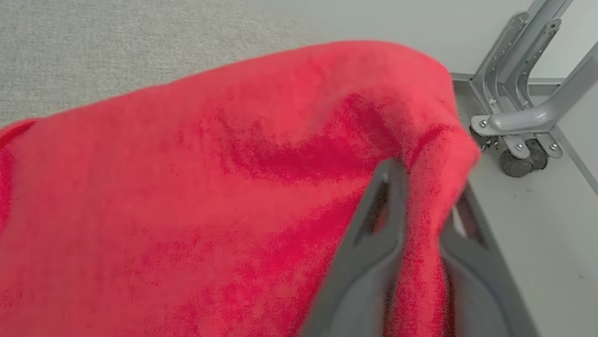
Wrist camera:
Camera distance of the point at (19, 41)?
a: 0.163 meters b: 0.523 meters c: 0.292 meters d: 0.935 meters
Answer:
c
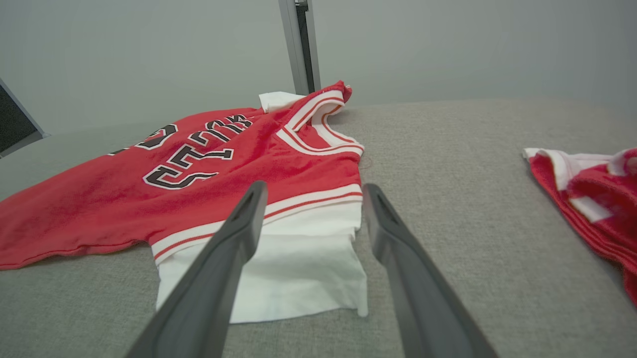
Camera distance of the garment at (99, 198)?
a: 0.127 meters b: 0.221 meters
Answer:
b
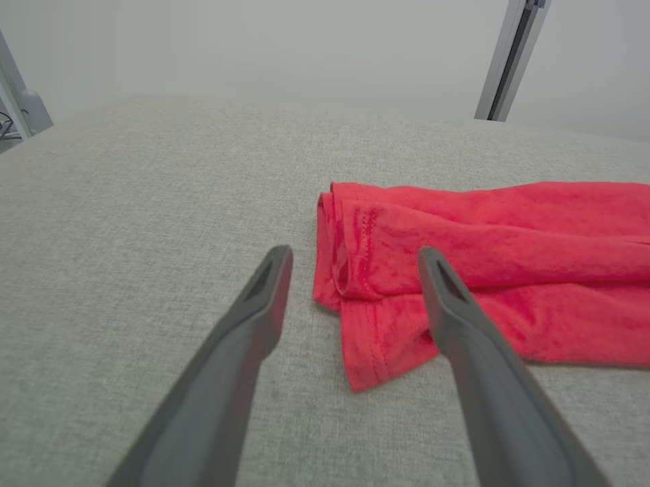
Camera distance of the point at (556, 112)?
a: 0.357 meters b: 0.632 meters
Answer:
b
